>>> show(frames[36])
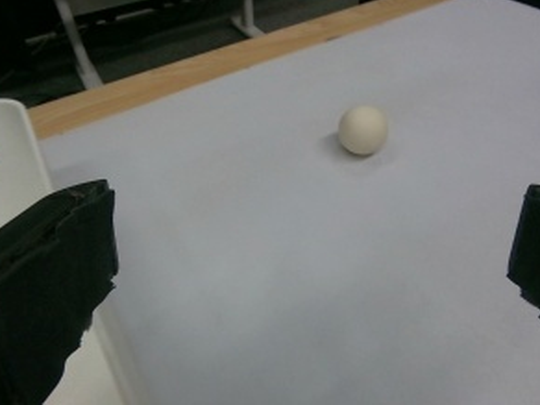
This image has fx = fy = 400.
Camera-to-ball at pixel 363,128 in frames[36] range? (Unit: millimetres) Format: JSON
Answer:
{"estimate_mm": 309}
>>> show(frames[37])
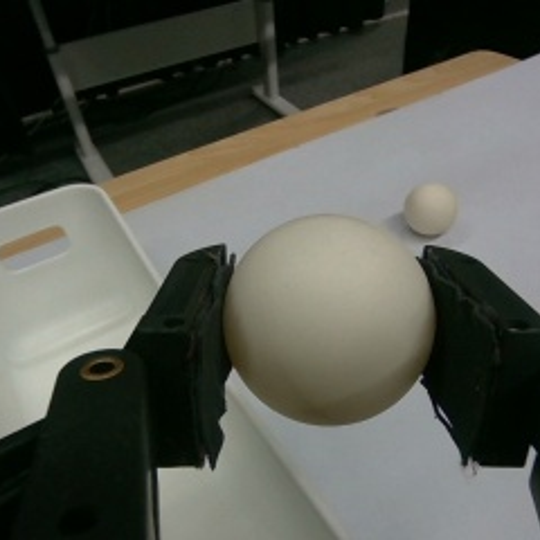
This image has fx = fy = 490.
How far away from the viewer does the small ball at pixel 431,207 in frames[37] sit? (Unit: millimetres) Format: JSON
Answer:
{"estimate_mm": 359}
